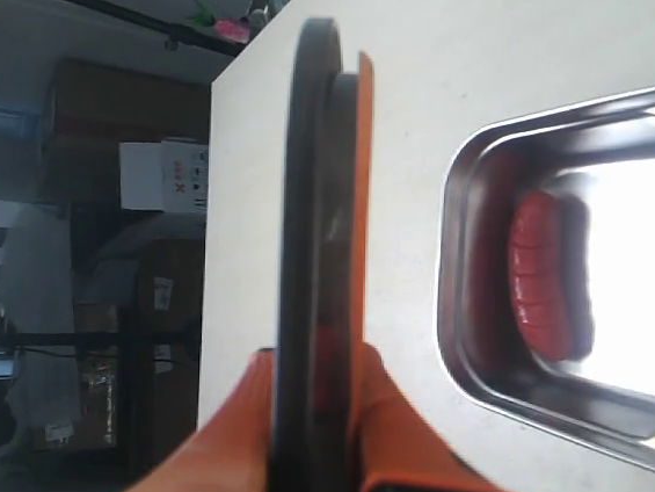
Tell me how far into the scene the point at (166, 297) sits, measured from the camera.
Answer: 2.258 m
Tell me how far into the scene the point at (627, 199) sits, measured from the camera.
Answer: 0.310 m
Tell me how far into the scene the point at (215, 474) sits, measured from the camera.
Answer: 0.072 m
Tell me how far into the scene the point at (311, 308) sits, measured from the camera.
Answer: 0.077 m
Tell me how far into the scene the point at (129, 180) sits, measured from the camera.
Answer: 1.736 m
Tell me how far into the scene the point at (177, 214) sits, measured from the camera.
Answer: 1.827 m
